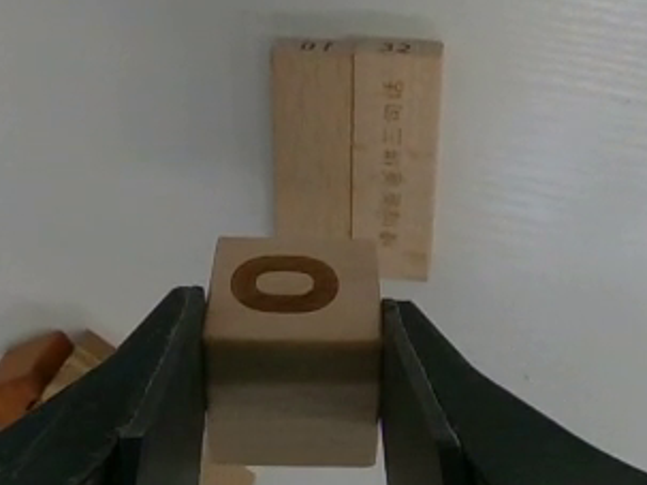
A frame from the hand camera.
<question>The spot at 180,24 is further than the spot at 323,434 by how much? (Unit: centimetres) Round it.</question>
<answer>approx. 12 cm</answer>
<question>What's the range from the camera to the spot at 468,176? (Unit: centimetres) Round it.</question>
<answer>approx. 26 cm</answer>
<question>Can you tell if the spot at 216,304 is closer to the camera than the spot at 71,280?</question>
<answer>yes</answer>
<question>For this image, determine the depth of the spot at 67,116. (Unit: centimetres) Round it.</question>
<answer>approx. 28 cm</answer>
